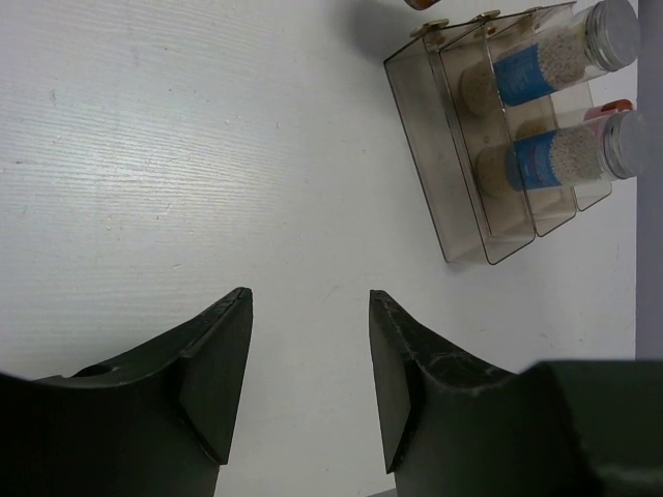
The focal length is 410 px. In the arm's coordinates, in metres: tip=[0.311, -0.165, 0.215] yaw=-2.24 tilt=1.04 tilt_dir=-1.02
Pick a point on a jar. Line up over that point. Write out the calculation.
Jar: at (604, 147)
Where the gripper would land: (192, 285)
Gap right in the picture ≈ 0.310 m
Gap up in the picture ≈ 0.119 m
Picture right, in the arm's axes = (cos(yaw), sin(yaw)) = (cos(-2.24), sin(-2.24)) = (-0.620, -0.784)
Picture up, in the arm's axes = (-sin(yaw), cos(yaw)) = (0.784, -0.620)
Move = gap right * picture right + gap up * picture up = 0.310 * (-0.620, -0.784) + 0.119 * (0.784, -0.620) = (-0.099, -0.317) m
Target = tip + move = (0.311, -0.165) + (-0.099, -0.317) = (0.212, -0.482) m
Distance to move = sqrt((-0.099)^2 + (-0.317)^2) = 0.332 m
Lined up before moving (within 0.02 m)? 0.332 >= 0.02, so no
